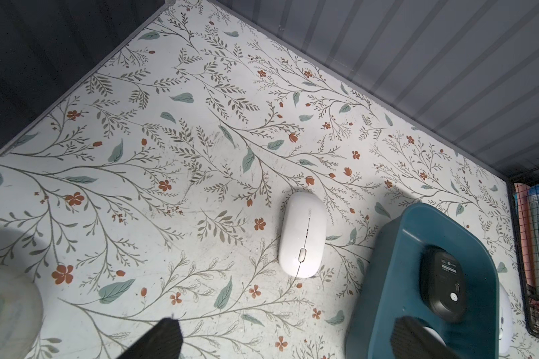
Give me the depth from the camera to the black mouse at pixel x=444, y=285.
316 mm
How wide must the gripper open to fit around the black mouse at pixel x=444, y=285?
63 mm
